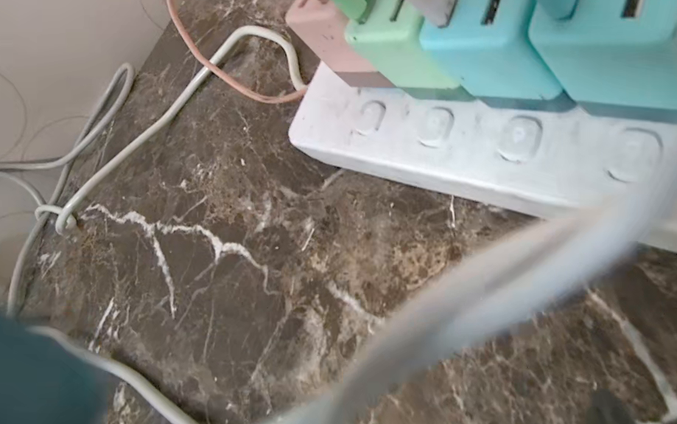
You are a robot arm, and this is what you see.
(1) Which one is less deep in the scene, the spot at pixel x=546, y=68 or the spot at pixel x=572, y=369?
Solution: the spot at pixel x=546, y=68
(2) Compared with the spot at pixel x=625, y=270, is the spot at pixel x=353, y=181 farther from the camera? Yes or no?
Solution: yes
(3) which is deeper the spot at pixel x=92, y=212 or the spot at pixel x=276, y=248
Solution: the spot at pixel x=92, y=212
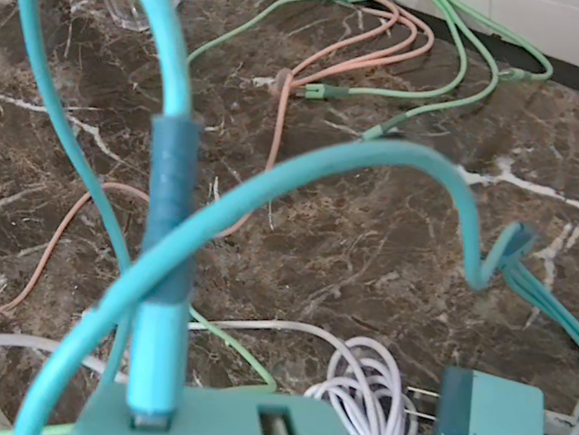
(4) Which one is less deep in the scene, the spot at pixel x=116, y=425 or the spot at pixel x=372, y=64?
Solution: the spot at pixel x=116, y=425
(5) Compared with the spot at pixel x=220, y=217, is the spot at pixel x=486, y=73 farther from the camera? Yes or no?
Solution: yes
